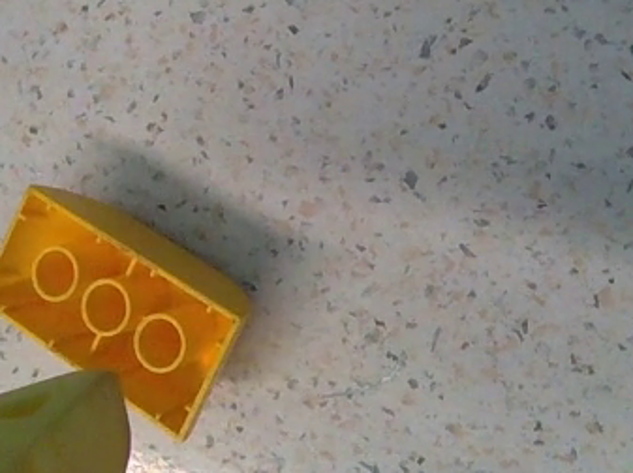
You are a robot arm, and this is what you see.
### If this photo were printed across a two-page spread, which page would the square yellow lego at (96, 286) be on, right or left?
left

### If you stood in front of the camera, facing it, which way, right or left, would you turn your head to look straight at the square yellow lego at (96, 286)?
right

